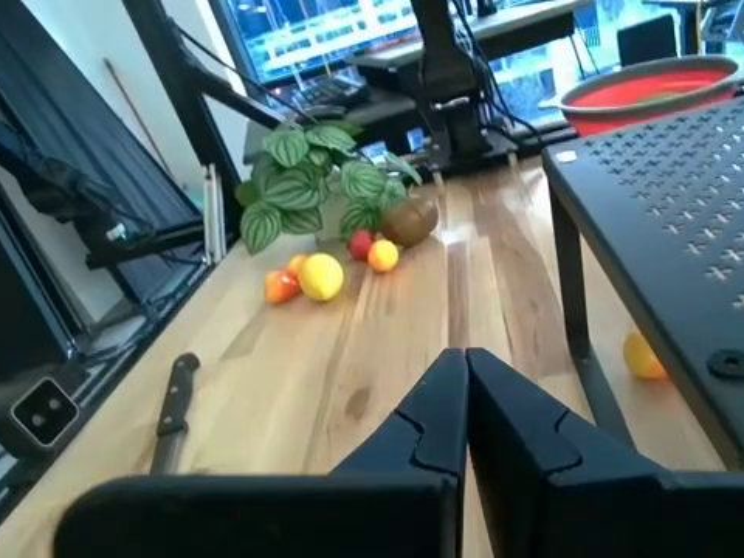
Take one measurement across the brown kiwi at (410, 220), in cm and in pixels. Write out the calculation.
Actual size ≈ 4.8 cm
Edges: (400, 203), (423, 240)
Size in the image = √((423 − 400)² + (240 − 203)²) = 44 px
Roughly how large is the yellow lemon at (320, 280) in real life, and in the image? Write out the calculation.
Actual size ≈ 4.7 cm
Edges: (320, 253), (320, 299)
Size in the image = 299 − 253 = 46 px
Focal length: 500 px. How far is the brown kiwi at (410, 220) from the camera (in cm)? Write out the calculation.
Depth = focal length × actual size / size in the image = 500 × 4.8 / 44 = 54.5 cm
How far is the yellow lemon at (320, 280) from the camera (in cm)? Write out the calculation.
Depth = focal length × actual size / size in the image = 500 × 4.7 / 46 = 51.1 cm
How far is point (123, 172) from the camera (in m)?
2.905
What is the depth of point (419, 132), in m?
1.091
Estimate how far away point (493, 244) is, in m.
0.513
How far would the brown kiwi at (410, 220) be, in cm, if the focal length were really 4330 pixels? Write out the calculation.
Depth = focal length × actual size / size in the image = 4330 × 4.8 / 44 = 472.4 cm
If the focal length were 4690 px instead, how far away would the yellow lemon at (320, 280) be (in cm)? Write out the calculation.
Depth = focal length × actual size / size in the image = 4690 × 4.7 / 46 = 479.2 cm
